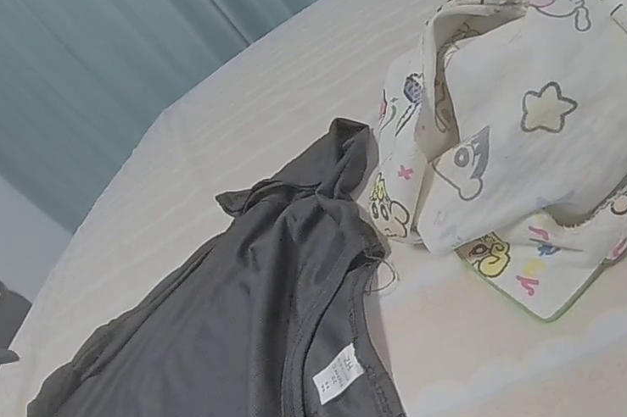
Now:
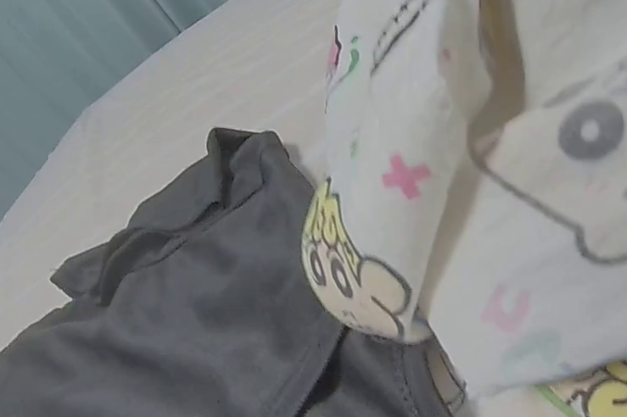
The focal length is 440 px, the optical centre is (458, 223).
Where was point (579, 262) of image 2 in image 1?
[460, 200]
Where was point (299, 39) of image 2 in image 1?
[359, 71]
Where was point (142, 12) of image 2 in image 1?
[211, 24]
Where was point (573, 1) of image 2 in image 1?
[465, 108]
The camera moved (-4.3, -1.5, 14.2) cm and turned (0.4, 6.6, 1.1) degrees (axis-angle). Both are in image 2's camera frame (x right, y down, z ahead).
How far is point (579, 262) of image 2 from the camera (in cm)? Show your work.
Same point in image 1: (460, 200)
Lens distortion: small
Without the rotation = (460, 200) rotated by (-0.4, -6.6, -1.1) degrees = (409, 203)
Shift in x = 409 - 579 = -170 px
Pixels from centre = 409 - 458 = -49 px
Depth = (focal length × move right - pixels from centre × move ahead) / shift = (440 × (-4.3) - (-49) × 14.2) / (-170) = (-1892 - (-695.8)) / (-170) = -1196.2 / (-170) = 7.0 cm
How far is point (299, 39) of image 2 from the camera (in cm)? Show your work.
Same point in image 1: (359, 71)
Lens distortion: too large to triangulate
Depth ≈ 38.2 cm
